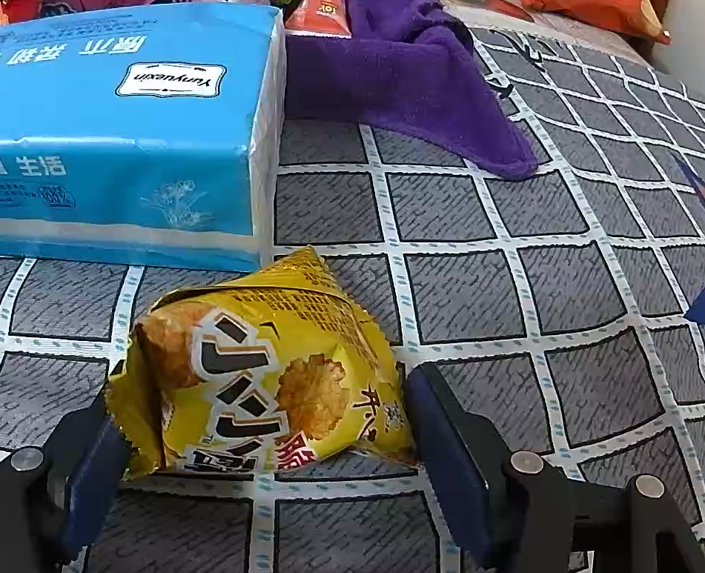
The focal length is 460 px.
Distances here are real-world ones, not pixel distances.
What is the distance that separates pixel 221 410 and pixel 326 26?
0.229 m

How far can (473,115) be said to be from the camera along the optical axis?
0.177 meters

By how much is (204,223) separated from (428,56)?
11.6cm

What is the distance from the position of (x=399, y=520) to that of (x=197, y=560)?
0.048m

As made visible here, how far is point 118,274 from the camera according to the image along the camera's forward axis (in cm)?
13.1

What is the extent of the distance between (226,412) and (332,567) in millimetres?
45

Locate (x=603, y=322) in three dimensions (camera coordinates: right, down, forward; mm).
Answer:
(88, 14, 142)

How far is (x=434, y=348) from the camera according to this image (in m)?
0.132

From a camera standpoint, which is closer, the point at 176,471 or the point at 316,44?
the point at 176,471

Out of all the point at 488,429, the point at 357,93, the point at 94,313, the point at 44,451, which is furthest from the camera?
the point at 357,93

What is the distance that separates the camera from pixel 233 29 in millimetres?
120

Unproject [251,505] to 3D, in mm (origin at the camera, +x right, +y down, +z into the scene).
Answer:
(-22, 53, 98)

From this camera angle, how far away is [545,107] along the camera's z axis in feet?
0.718

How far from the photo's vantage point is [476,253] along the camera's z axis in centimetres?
15.5

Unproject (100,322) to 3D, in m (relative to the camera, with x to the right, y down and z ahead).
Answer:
(-0.074, 0.012, 0.121)

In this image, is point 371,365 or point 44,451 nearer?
point 44,451

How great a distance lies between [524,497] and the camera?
0.230ft

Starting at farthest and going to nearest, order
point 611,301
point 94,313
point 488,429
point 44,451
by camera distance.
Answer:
1. point 611,301
2. point 94,313
3. point 488,429
4. point 44,451

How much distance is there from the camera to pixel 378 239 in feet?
0.504

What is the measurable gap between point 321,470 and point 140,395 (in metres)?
0.049

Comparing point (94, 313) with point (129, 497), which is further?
point (94, 313)

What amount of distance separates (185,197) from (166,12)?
7.5cm

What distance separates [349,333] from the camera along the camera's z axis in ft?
0.320
